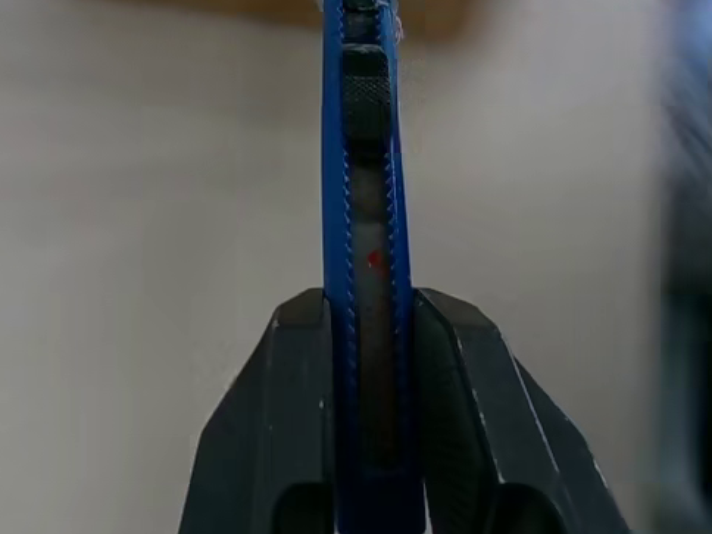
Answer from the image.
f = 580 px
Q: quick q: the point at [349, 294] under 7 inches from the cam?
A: yes
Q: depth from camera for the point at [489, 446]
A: 2.4 inches
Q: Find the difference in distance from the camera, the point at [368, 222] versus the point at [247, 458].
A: 1.3 inches
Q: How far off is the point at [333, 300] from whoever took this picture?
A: 3.5 inches
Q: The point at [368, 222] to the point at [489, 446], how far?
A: 1.7 inches
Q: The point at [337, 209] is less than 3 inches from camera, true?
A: no
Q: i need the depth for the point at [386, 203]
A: 3.8 inches
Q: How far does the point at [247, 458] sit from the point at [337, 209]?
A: 1.8 inches
